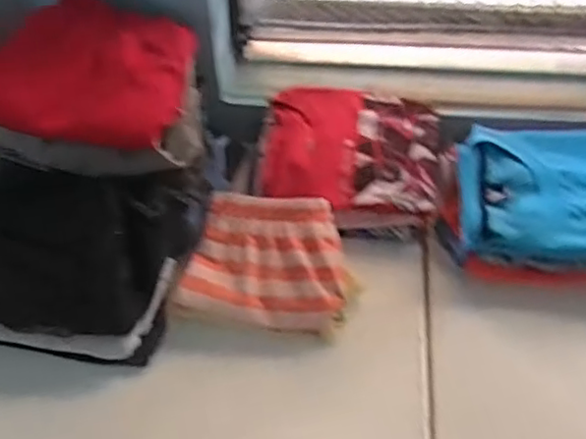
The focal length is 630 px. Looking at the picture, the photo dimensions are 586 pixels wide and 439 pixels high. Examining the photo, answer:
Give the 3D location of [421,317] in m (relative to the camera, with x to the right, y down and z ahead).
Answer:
(0.137, 0.105, 0.686)

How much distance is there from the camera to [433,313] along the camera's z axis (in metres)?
0.716

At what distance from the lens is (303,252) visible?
2.166ft

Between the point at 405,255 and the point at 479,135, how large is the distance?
164mm

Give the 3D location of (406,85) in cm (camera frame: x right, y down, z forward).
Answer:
(15.4, -18.2, 86.5)

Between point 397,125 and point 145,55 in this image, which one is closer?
point 145,55

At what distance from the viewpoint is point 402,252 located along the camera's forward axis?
745 mm

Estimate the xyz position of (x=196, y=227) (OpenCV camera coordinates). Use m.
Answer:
(-0.111, 0.009, 0.721)

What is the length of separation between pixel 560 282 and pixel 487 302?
7.8 cm

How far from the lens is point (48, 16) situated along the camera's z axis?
2.071 feet

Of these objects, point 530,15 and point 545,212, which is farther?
point 530,15

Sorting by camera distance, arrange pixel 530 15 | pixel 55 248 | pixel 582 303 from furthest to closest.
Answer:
pixel 530 15, pixel 582 303, pixel 55 248

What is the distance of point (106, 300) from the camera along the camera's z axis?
62.1 cm

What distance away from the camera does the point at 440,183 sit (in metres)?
0.780

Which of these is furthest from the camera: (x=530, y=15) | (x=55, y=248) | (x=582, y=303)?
(x=530, y=15)

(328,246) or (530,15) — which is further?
(530,15)

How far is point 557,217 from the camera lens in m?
0.696

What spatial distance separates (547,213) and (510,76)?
0.724 ft

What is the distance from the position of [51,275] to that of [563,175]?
0.558m

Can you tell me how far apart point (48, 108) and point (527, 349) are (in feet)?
1.885

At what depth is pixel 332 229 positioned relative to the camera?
0.670m

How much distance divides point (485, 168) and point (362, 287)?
191mm

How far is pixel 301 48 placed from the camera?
2.809 feet
